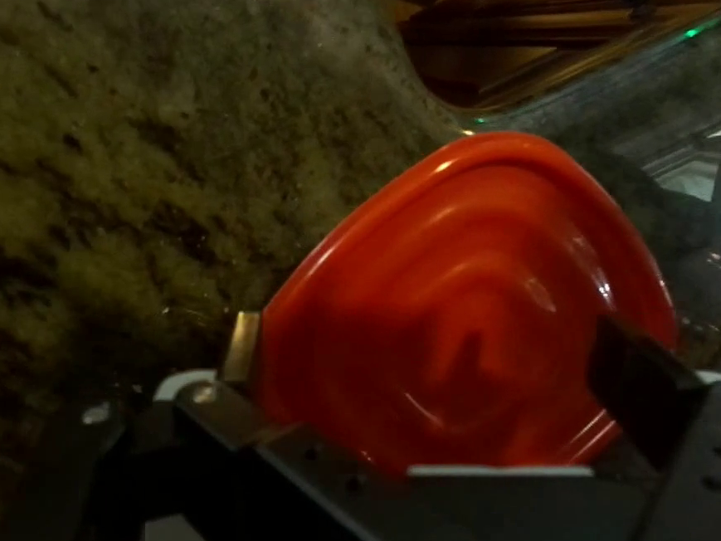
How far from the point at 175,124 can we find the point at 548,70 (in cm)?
28.6

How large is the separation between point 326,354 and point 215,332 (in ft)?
0.38

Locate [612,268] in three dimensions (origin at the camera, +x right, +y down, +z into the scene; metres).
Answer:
(0.097, -0.001, 0.246)

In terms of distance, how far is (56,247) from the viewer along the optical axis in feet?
0.90

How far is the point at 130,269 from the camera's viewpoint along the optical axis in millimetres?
288

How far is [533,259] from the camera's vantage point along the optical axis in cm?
23.8

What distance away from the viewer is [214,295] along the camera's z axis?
0.999 feet

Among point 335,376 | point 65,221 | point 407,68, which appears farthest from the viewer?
point 407,68

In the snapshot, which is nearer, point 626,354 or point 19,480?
point 626,354

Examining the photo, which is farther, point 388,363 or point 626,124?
point 626,124

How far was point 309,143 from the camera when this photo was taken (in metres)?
0.29

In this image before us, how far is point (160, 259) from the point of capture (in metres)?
0.29

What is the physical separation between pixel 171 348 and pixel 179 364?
11 millimetres

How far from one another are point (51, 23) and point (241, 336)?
0.19 meters

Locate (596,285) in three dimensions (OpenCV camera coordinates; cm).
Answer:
(9.2, 0.6, 24.8)

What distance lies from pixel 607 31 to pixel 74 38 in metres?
0.39

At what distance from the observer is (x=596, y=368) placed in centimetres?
16.4

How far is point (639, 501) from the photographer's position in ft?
0.30

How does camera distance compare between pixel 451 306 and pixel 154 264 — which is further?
pixel 154 264

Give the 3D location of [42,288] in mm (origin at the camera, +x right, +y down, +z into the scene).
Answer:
(-152, 9, 280)

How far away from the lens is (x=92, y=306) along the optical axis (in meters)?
0.29

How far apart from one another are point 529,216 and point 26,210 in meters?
0.22

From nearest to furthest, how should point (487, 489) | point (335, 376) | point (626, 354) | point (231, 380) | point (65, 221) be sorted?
point (487, 489) < point (231, 380) < point (626, 354) < point (335, 376) < point (65, 221)
